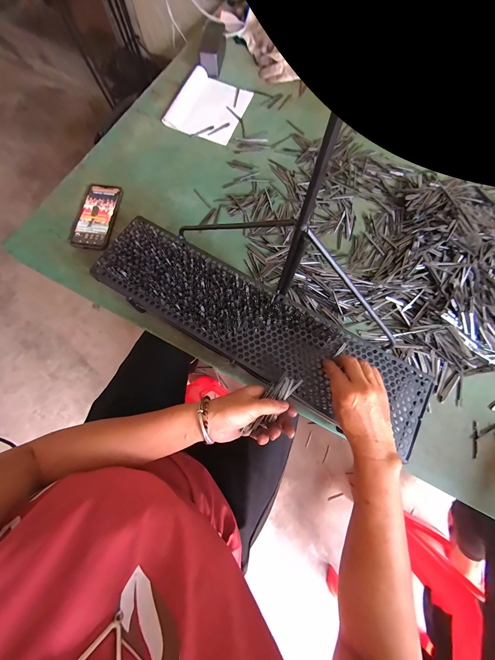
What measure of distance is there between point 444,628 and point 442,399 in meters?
0.561

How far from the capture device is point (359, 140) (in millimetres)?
594

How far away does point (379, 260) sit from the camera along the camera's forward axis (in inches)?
19.62

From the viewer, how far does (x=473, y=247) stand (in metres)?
0.479

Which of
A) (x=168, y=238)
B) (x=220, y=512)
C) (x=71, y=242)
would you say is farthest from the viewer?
(x=71, y=242)

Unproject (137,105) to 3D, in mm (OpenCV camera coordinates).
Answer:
(-292, -594, 600)

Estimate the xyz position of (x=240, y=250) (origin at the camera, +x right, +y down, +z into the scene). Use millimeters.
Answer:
(-15, -175, 501)

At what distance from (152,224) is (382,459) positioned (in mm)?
519

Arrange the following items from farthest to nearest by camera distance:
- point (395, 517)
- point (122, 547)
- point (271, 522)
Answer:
1. point (271, 522)
2. point (395, 517)
3. point (122, 547)

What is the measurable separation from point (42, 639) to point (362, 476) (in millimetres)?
298

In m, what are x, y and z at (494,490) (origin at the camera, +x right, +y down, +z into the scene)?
(0.432, 0.280, 0.397)

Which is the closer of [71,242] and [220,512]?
[220,512]

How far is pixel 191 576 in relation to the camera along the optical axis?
20.0 centimetres

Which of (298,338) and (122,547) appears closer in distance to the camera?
(122,547)

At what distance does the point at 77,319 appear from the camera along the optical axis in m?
1.085

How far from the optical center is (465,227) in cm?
48.5

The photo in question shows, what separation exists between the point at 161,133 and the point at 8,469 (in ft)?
2.397

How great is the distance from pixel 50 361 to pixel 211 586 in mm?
1206

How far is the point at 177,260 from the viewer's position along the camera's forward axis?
0.403 meters

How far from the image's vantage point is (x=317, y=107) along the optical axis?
2.012ft

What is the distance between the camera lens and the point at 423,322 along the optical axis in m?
0.450

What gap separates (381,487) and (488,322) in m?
0.425

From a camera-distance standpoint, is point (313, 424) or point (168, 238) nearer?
point (168, 238)
